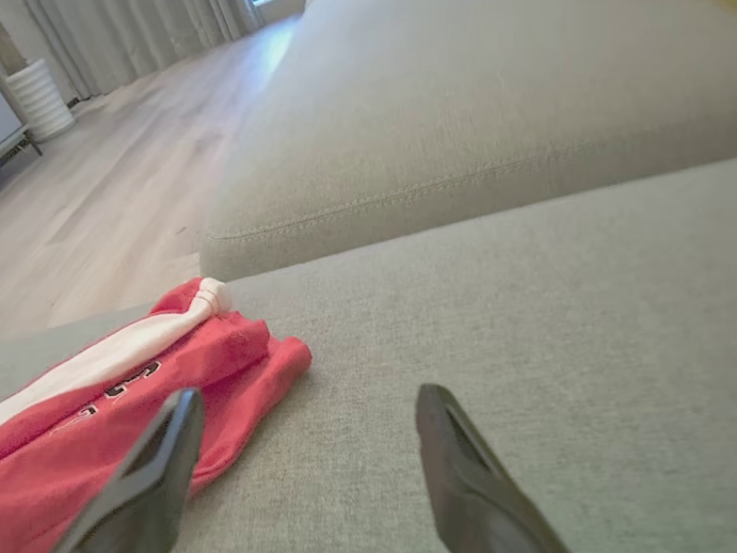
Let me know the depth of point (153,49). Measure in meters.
About 3.417 m from the camera.
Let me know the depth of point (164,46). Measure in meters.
About 3.417 m from the camera.
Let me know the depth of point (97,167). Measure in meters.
About 2.135 m from the camera.
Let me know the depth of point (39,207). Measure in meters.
About 1.953 m from the camera.
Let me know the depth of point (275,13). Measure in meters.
About 3.361 m from the camera.
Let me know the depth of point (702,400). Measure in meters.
About 0.177 m from the camera.
